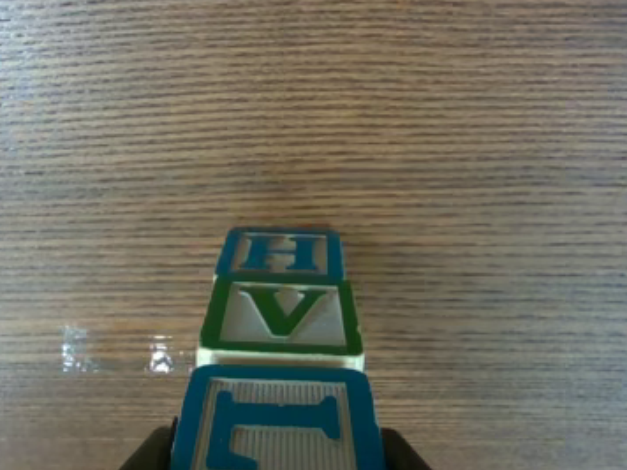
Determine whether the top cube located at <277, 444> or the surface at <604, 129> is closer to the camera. The top cube located at <277, 444>
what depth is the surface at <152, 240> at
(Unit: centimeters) About 15.5 cm
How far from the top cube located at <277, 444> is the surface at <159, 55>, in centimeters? About 9.8 cm
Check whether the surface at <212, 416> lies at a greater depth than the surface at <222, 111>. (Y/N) N
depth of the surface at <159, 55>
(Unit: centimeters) About 13.7 cm
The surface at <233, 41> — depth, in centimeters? About 13.6 cm
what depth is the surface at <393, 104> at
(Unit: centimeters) About 14.4 cm
